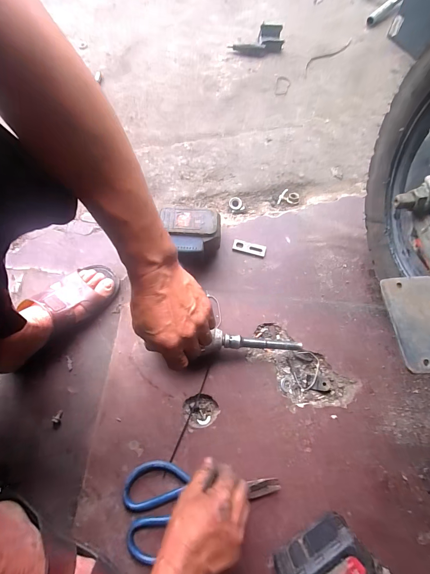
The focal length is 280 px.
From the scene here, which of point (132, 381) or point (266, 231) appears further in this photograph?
point (266, 231)

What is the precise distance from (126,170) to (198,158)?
473 millimetres

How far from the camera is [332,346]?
0.488 meters

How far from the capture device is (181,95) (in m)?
0.789

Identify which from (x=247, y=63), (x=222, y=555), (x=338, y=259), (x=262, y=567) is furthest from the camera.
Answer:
(x=247, y=63)

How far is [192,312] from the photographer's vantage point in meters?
0.302

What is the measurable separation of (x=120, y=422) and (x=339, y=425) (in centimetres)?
34.7

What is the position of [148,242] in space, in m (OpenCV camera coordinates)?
(-0.063, -0.042, 0.269)

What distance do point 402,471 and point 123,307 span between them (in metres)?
0.518

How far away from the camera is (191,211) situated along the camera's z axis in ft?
1.587

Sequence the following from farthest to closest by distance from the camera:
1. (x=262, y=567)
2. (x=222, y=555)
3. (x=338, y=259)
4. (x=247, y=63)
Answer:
(x=247, y=63) > (x=338, y=259) > (x=262, y=567) > (x=222, y=555)

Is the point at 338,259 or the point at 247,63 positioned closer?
the point at 338,259

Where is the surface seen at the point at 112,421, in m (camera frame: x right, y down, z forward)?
(-0.165, 0.215, 0.456)

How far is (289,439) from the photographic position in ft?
1.444

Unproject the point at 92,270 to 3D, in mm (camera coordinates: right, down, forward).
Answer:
(-223, -31, 519)

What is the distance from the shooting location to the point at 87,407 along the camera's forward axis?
464 millimetres

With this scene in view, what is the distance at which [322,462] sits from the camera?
429 mm

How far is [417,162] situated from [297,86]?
0.552 meters

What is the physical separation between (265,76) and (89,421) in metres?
0.931

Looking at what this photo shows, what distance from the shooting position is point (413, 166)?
1.250 ft

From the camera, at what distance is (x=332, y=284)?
51.6cm

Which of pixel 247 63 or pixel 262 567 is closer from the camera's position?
pixel 262 567

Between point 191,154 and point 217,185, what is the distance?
4.82 inches
